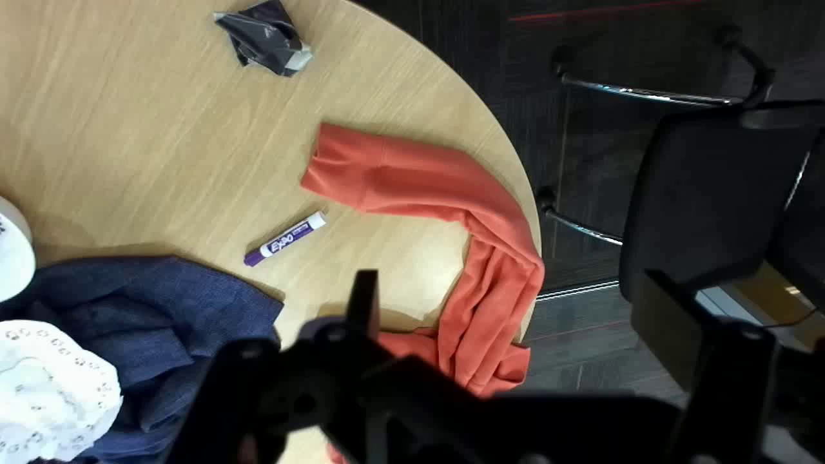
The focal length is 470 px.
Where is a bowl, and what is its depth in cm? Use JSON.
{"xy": [13, 258], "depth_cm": 49.9}
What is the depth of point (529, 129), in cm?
153.8
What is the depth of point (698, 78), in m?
1.55
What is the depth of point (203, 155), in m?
0.54
